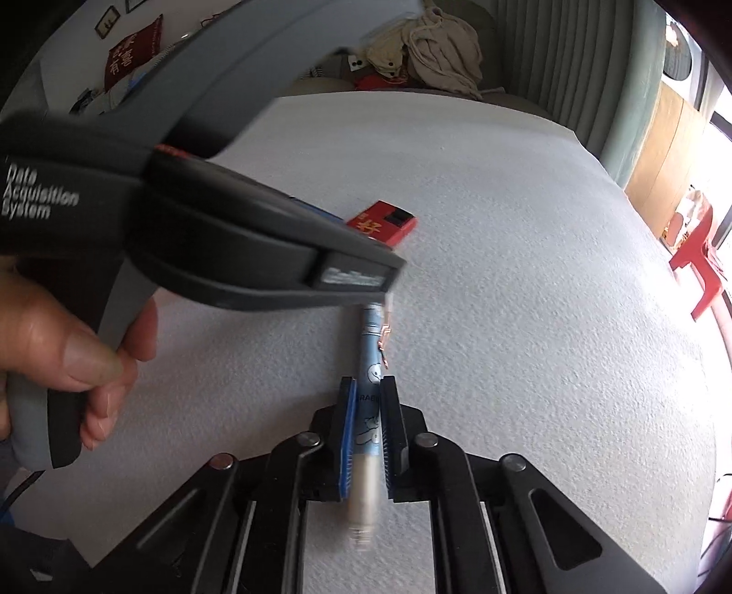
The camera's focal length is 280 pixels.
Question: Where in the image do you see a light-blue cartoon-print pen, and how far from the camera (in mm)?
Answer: [372, 366], 125 mm

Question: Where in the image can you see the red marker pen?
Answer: This photo doesn't show any red marker pen.

